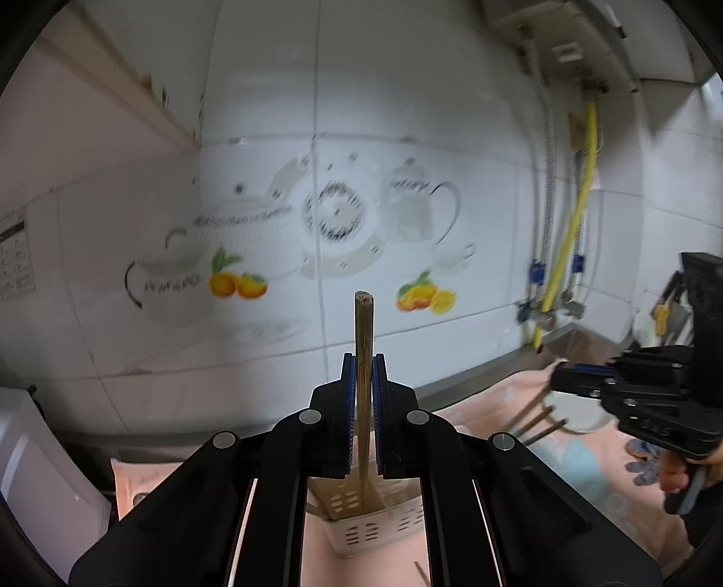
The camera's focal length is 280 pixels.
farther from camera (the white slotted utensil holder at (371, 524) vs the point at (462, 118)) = The point at (462, 118)
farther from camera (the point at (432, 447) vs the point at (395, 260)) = The point at (395, 260)
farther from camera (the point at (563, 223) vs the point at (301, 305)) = The point at (563, 223)
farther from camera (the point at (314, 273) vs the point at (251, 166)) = The point at (314, 273)
